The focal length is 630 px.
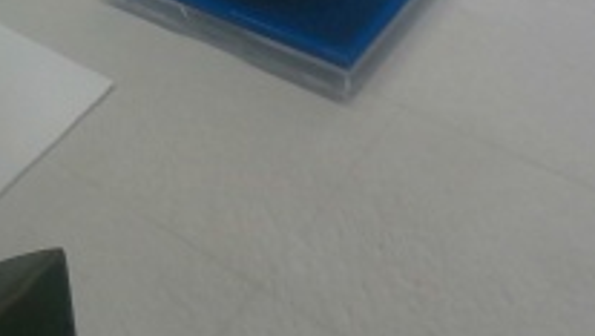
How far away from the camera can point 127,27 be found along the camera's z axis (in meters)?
0.294

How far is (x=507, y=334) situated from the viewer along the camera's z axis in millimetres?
185

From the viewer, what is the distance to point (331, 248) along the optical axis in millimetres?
210

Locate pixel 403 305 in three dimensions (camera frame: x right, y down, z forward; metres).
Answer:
(0.034, 0.044, 0.195)

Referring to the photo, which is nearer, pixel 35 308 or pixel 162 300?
pixel 35 308

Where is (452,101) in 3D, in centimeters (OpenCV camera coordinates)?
(6.0, -2.5, 24.4)

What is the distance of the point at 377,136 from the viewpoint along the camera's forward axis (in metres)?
0.238

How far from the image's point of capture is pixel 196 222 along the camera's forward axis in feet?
0.734

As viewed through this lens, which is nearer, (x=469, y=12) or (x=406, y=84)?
(x=406, y=84)

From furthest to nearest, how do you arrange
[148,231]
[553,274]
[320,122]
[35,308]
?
[320,122] > [148,231] > [553,274] > [35,308]

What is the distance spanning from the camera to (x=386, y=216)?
215 millimetres

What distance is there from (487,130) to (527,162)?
0.020m

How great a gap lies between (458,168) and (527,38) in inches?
2.91

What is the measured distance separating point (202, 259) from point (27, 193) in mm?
78

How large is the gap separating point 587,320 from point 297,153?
116 mm

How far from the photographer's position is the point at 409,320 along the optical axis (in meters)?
0.191

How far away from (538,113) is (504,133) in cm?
1.7

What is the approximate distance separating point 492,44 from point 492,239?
94 mm

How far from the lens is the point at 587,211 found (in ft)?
0.682

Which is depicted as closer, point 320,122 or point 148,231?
point 148,231

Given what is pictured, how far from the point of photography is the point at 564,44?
0.256 metres

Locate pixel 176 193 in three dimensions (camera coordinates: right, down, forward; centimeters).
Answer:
(-4.4, 1.0, 23.3)

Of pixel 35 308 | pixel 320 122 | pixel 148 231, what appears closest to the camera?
pixel 35 308
